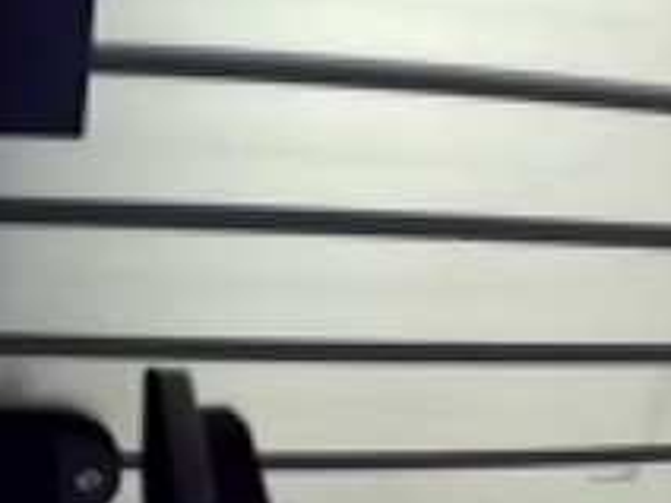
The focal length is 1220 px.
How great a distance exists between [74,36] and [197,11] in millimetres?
82

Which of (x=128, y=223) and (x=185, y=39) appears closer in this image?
(x=185, y=39)

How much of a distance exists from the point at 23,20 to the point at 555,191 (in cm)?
19.8

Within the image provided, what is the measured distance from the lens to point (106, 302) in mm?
366

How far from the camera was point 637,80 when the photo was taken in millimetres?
364

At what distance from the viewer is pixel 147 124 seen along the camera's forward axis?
335 mm

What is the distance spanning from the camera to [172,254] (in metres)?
0.361

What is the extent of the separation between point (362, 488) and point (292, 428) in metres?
0.045

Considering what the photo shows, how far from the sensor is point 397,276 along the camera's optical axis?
0.385 metres

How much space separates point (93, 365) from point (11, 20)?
0.167m

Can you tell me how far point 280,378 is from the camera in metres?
0.399

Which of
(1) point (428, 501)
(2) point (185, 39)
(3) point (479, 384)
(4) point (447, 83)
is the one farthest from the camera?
(1) point (428, 501)

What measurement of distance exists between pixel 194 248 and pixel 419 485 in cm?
14.2

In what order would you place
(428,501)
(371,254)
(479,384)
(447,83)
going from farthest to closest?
(428,501) → (479,384) → (371,254) → (447,83)

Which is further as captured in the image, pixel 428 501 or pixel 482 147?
pixel 428 501

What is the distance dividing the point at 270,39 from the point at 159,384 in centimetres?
18.7

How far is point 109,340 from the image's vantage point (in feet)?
1.250

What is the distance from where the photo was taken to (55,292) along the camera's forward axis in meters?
0.359

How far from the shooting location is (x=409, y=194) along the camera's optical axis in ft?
1.208

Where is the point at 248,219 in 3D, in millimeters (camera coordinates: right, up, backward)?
(-26, 9, -365)

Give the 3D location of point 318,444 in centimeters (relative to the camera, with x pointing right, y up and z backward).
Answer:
(-0.5, -6.7, -42.0)

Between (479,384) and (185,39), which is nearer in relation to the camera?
(185,39)

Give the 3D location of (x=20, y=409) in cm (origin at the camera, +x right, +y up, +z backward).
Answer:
(-10.2, -5.2, -38.3)
